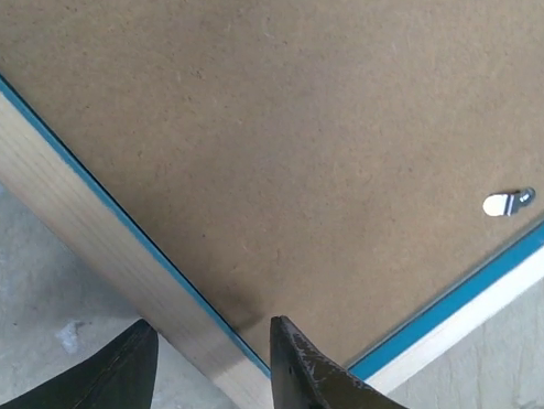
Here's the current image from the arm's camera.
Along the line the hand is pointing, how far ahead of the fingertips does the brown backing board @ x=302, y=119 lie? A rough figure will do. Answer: Roughly 4 cm.
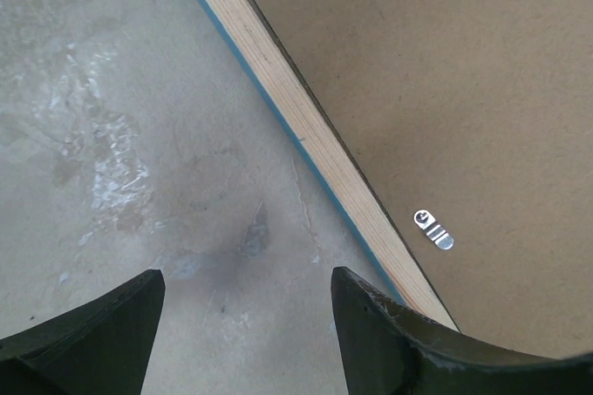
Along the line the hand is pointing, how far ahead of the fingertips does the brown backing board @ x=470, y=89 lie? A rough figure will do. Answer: Roughly 8 cm.
